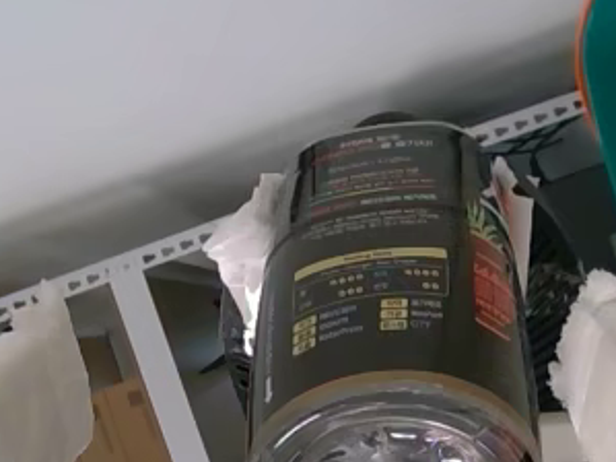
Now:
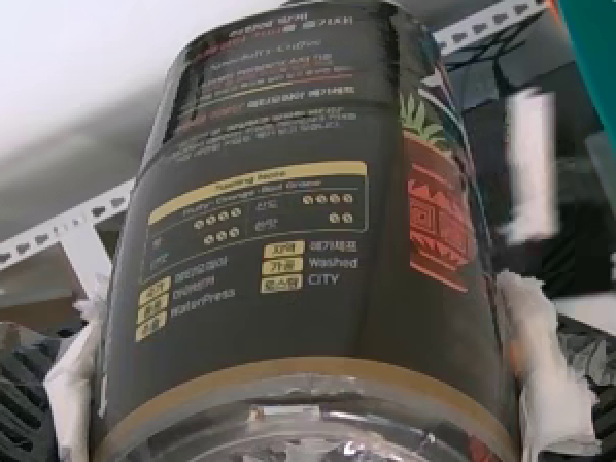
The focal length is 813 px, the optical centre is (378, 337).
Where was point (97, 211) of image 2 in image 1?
[148, 258]
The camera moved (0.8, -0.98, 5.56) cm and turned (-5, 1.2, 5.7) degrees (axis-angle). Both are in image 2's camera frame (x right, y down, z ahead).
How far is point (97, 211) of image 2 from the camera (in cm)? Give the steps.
Match in image 1: (148, 258)
Lens distortion: small
Without the rotation = (148, 258) rotated by (5, -1.2, -5.7) degrees = (116, 210)
Shift in x = 116 - 97 = 19 px
Pixels from centre = 116 - 378 = -262 px
Depth = (focal length · move right - pixels from centre · move ahead) / shift = (813 · 0.8 - (-262) · 5.56) / 19 = (650.4 - (-1456.72)) / 19 = 2107.12 / 19 = 110.9 cm
